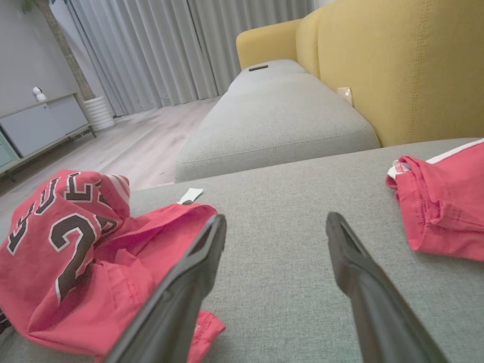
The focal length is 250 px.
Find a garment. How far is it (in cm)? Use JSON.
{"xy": [84, 260], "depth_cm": 22.2}
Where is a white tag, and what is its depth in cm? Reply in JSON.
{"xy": [194, 192], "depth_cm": 39.0}
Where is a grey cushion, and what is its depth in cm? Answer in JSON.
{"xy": [280, 121], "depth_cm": 69.1}
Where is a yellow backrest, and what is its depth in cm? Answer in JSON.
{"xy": [441, 62], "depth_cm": 46.0}
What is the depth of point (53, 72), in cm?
266.8
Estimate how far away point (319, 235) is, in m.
0.25
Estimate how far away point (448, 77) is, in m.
0.47
